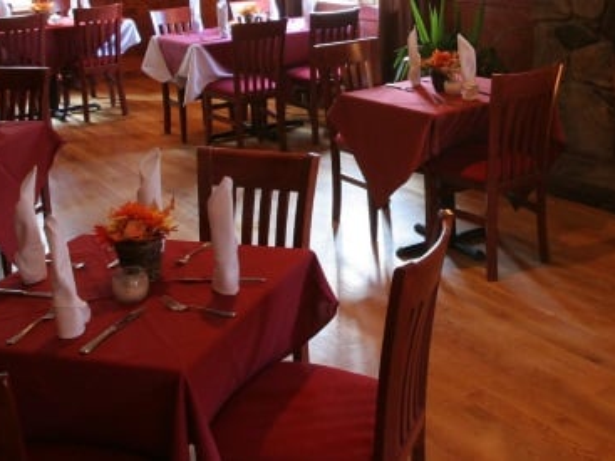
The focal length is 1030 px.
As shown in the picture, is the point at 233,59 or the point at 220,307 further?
the point at 233,59

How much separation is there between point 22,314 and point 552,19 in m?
3.84

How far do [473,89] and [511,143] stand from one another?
34 centimetres

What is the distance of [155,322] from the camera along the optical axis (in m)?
2.11

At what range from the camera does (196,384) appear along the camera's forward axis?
193 cm

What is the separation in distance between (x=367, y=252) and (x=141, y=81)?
5.15 metres

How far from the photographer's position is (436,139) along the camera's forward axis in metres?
4.02

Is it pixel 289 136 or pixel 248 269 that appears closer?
pixel 248 269

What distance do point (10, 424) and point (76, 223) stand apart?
3632 millimetres

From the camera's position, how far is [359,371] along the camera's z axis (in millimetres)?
3347

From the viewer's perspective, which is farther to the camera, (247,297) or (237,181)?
(237,181)

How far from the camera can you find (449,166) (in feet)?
13.6

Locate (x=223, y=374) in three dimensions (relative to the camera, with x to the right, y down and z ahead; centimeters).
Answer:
(-16, 28, 207)

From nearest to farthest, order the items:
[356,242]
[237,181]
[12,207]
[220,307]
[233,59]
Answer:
[220,307]
[237,181]
[12,207]
[356,242]
[233,59]

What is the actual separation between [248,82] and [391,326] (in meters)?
4.41

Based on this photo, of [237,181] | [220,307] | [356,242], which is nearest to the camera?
[220,307]

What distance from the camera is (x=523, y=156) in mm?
4069

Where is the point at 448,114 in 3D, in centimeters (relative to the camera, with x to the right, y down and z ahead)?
(55, -45, 399)

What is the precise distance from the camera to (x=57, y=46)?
7368mm

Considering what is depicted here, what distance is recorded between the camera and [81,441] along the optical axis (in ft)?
6.61

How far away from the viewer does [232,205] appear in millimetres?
2280

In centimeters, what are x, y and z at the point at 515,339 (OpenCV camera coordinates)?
(72, 38, 352)

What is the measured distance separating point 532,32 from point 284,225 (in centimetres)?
320
